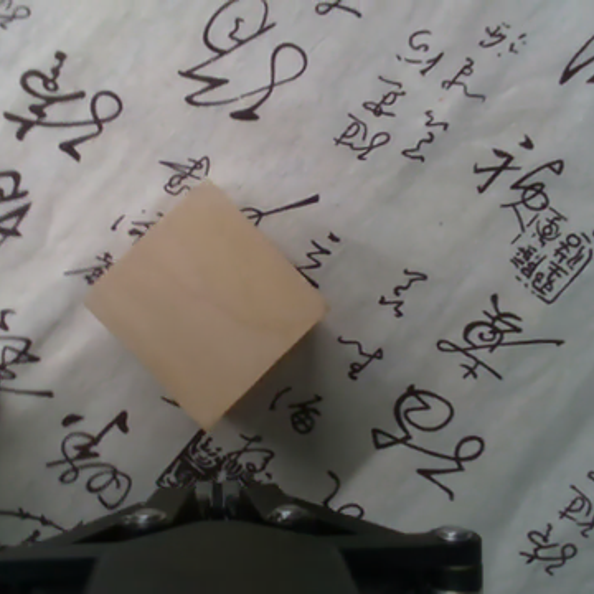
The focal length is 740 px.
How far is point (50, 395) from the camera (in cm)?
30.5
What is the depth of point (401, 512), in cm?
30.4
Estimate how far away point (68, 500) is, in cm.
30.4
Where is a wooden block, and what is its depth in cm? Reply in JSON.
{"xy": [205, 306], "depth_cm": 24.6}
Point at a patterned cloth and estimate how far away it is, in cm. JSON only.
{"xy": [556, 149], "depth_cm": 30.9}
